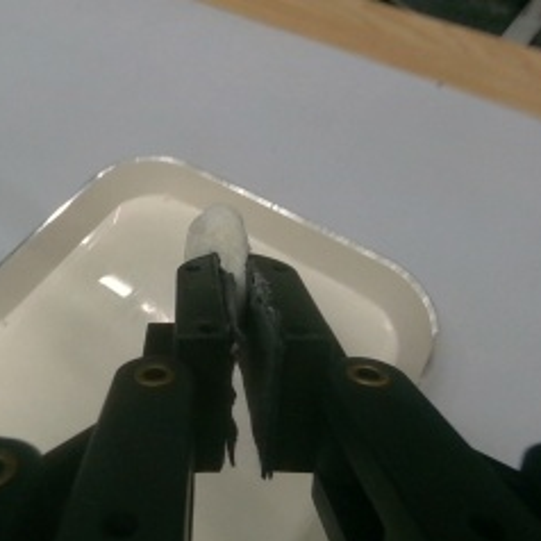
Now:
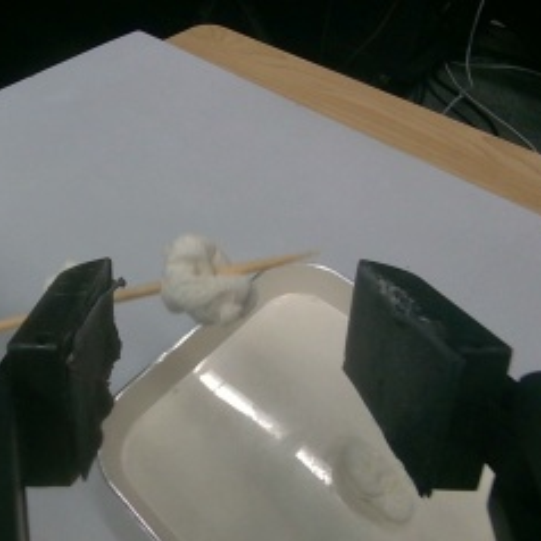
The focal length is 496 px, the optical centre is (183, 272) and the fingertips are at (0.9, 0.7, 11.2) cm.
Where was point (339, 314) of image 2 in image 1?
[196, 211]
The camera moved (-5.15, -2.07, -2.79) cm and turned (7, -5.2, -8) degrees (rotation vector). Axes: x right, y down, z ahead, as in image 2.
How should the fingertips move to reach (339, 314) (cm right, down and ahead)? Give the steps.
In image 1: (196, 211)
Lens distortion: small
With the camera's turn undone = (196, 211) rotated by (-7, 5.2, 8) degrees = (245, 277)
Shift in x = 245 − 339 = -94 px
Pixels from centre = 245 − 183 = 62 px
Depth = (focal length × move right − pixels from centre × move ahead) / shift = (496 × (-5.15) − 62 × (-2.79)) / (-94) = (-2554.4 − (-172.98)) / (-94) = -2381.42 / (-94) = 25.3 cm
Right of the camera = (x − centre x) × depth / focal length = (339 − 183) × 25.3 / 496 = 8.0 cm
Down from the camera = (y − centre y) × depth / focal length = (314 − 272) × 25.3 / 496 = 2.1 cm
From the fingertips = (right, down, depth) − fingertips = (8.0, 2.1, 25.3) − (0.9, 0.7, 11.2) = (7.1, 1.4, 14.1) cm
Between the fingers? no
